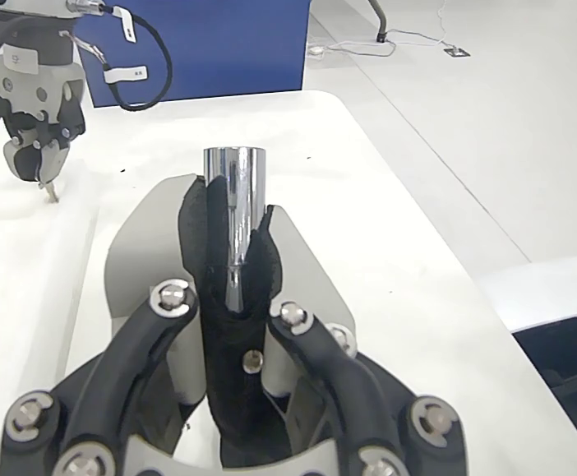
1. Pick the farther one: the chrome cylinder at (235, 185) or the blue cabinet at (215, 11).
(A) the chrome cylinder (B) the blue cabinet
B
